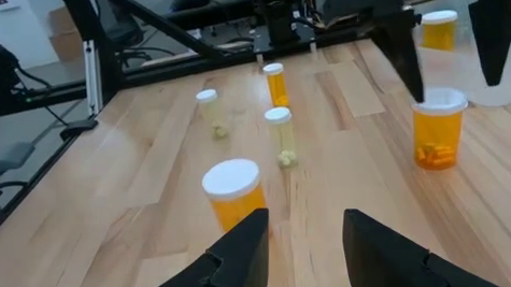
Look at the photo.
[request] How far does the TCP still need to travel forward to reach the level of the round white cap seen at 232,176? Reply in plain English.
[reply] Around 149 mm to go.
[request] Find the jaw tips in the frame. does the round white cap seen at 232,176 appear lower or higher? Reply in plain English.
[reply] In the frame, the round white cap seen at 232,176 appears higher than the jaw tips.
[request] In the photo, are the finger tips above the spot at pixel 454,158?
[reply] No.
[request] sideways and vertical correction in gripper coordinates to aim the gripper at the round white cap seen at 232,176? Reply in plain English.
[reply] Move 46 mm to the left and 49 mm down.
